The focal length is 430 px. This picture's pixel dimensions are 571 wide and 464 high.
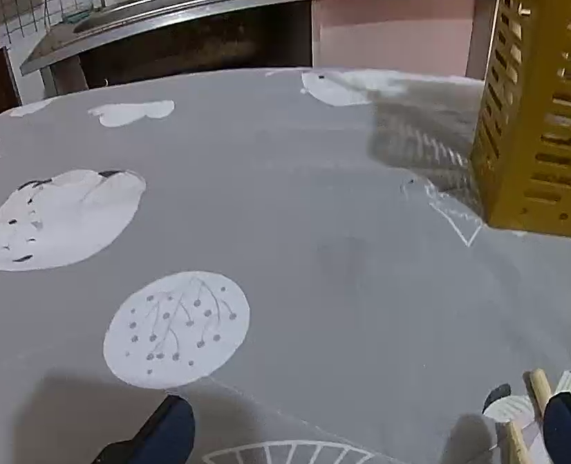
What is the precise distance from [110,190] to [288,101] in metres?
0.142

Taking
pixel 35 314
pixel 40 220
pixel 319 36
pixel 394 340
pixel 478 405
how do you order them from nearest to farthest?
pixel 478 405 < pixel 394 340 < pixel 35 314 < pixel 40 220 < pixel 319 36

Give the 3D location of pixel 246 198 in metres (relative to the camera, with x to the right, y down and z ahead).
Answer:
(-0.021, -0.017, 0.223)

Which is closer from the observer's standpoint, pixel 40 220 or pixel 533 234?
pixel 533 234

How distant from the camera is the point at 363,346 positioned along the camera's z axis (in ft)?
0.493

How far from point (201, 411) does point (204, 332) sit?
0.109 feet

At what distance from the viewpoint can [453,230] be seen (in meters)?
0.193

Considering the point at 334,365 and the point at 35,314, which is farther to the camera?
the point at 35,314

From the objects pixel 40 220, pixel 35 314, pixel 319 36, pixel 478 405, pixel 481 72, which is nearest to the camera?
pixel 478 405

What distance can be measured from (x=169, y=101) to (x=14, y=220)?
161 millimetres

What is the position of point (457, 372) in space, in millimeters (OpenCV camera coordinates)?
(61, 50, 137)

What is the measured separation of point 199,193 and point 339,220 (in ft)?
0.261

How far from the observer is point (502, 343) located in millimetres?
144

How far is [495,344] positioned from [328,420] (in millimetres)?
71

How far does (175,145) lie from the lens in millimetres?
276

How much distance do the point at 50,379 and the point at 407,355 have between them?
0.470ft

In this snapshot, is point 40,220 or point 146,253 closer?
point 146,253

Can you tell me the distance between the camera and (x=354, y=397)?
13.5 centimetres

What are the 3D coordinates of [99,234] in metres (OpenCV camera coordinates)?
(-0.100, -0.001, 0.214)

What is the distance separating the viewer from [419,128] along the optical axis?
26.9cm

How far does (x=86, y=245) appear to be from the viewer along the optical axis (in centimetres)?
20.8

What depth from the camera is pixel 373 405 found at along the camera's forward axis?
132 millimetres

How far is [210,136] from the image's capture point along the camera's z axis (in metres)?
0.281
